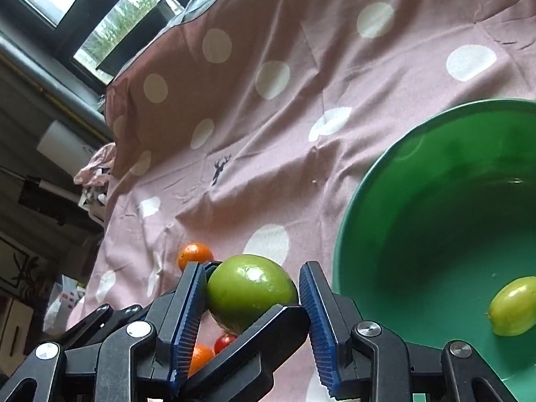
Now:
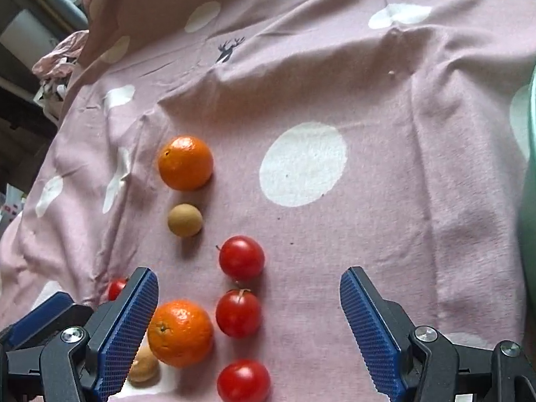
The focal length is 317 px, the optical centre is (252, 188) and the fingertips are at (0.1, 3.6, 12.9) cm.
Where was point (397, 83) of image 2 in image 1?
[318, 189]
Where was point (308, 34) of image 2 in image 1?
[268, 152]
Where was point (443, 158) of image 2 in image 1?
[332, 244]
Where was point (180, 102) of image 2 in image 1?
[189, 216]
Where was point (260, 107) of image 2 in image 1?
[238, 217]
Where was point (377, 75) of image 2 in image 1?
[306, 185]
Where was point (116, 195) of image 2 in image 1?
[154, 284]
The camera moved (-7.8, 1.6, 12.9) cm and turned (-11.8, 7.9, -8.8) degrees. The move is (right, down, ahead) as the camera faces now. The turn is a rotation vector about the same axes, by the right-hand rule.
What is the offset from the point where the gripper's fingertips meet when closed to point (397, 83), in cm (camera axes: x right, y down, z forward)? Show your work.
Match in image 1: (318, 189)
Lens distortion: too large to triangulate
Depth by eye ≈ 21.0 cm
Right of the camera ≈ 10.8 cm
Down from the camera ≈ -7.9 cm
Offset = (right, down, depth) - fingertips = (10.8, -7.9, 21.0) - (0.1, 3.6, 12.9) = (10.7, -11.5, 8.1) cm
Between the fingers? no
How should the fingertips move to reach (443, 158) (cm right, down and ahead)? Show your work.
Match in image 1: (332, 244)
Lens distortion: too large to triangulate
Depth by eye ≈ 15.6 cm
Right of the camera ≈ 10.9 cm
Down from the camera ≈ -1.7 cm
Offset = (right, down, depth) - fingertips = (10.9, -1.7, 15.6) - (0.1, 3.6, 12.9) = (10.8, -5.3, 2.7) cm
Between the fingers? no
